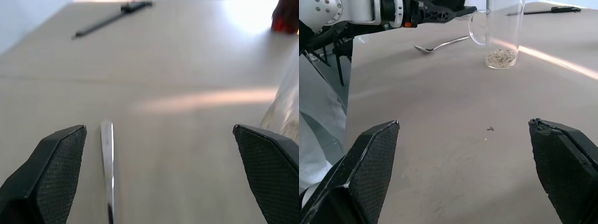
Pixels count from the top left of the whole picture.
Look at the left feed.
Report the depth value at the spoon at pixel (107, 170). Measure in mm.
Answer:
Approx. 179 mm
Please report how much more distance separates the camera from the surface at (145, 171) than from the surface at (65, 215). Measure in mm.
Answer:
Approx. 107 mm
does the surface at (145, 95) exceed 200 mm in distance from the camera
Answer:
Yes
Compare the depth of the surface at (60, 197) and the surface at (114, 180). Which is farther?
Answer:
The surface at (114, 180)
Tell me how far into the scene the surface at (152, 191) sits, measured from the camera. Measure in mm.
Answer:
Approx. 164 mm
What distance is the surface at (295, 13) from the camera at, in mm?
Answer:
Approx. 348 mm
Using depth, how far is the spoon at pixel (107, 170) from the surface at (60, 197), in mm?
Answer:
Approx. 113 mm
